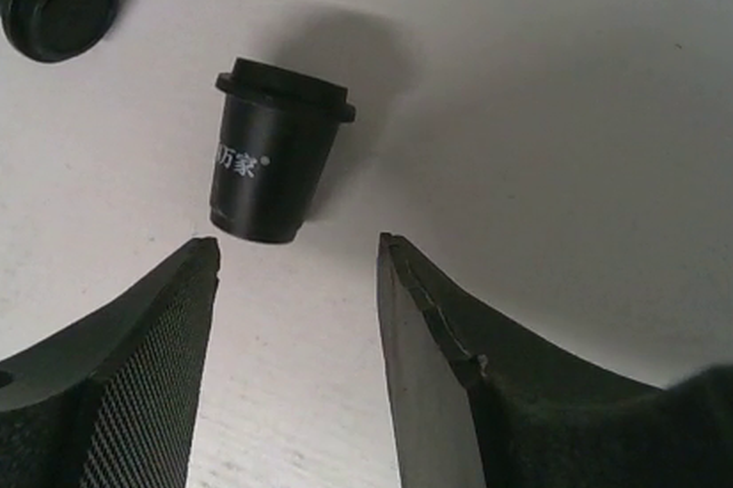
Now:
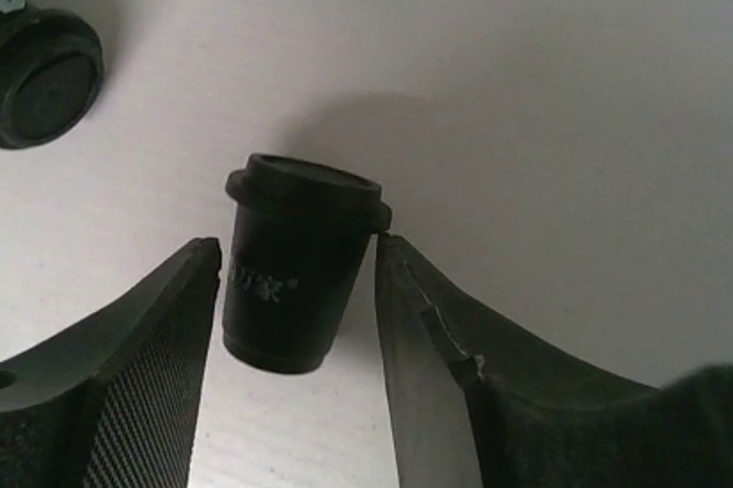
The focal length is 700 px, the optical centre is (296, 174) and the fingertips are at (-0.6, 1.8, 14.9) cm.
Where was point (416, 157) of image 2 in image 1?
[381, 68]
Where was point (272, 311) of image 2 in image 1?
[247, 185]
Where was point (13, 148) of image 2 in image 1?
[43, 60]
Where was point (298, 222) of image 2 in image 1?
[267, 105]
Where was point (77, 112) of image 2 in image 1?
[97, 32]
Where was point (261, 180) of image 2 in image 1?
[244, 74]
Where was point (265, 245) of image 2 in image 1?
[244, 127]
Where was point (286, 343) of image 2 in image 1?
[259, 213]
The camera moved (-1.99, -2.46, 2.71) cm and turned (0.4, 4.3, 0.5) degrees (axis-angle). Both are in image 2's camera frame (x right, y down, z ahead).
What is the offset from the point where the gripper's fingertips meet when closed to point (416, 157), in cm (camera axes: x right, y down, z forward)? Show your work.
In image 1: (381, 68)
Lens distortion: small
Corrected for the turn = (381, 68) rotated by (-0.4, -4.3, -0.5) degrees = (327, 73)
Parallax in x = 327 - 416 = -89 px
Pixels from centre = 327 - 296 = 31 px
Depth = (focal length * move right - pixels from centre * move ahead) / parallax = (700 * (-1.99) - 31 * 2.71) / (-89) = (-1393 - 84.01) / (-89) = -1477.01 / (-89) = 16.6 cm
Right of the camera = (x - centre x) * depth / focal length = (416 - 296) * 16.6 / 700 = 2.8 cm
Down from the camera = (y - centre y) * depth / focal length = (157 - 174) * 16.6 / 700 = -0.4 cm
From the fingertips = (right, down, depth) - fingertips = (2.8, -0.4, 16.6) - (-0.6, 1.8, 14.9) = (3.4, -2.2, 1.7) cm
Between the fingers? no
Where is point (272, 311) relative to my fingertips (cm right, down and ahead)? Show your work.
In image 1: (247, 185)
Lens distortion: small
Corrected for the turn = (247, 185) rotated by (-0.4, -4.3, -0.5) degrees = (194, 191)
Parallax in y = 191 - 311 = -120 px
Pixels from centre = 191 - 174 = 17 px
Depth = (focal length * move down - pixels from centre * move ahead) / parallax = (700 * (-2.46) - 17 * 2.71) / (-120) = (-1722 - 46.07) / (-120) = -1768.07 / (-120) = 14.7 cm
Right of the camera = (x - centre x) * depth / focal length = (272 - 296) * 14.7 / 700 = -0.5 cm
Down from the camera = (y - centre y) * depth / focal length = (311 - 174) * 14.7 / 700 = 2.9 cm
From the fingertips = (right, down, depth) - fingertips = (-0.5, 2.9, 14.7) - (-0.6, 1.8, 14.9) = (0.1, 1.1, -0.2) cm
Between the fingers? yes
